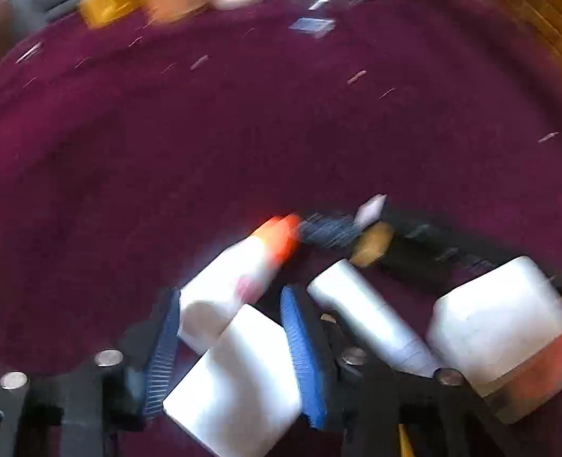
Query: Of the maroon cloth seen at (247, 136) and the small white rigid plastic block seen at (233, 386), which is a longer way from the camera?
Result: The farther one is the maroon cloth.
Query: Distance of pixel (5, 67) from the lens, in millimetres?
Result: Pixel (5, 67) sits about 413 mm away.
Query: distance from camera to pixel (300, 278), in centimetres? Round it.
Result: Its depth is about 16 cm.
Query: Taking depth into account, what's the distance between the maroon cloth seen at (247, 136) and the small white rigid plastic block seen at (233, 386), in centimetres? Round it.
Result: Around 15 cm.
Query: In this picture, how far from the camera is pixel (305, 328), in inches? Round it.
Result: It's about 4 in away.
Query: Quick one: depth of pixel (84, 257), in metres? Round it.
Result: Maybe 0.18 m.
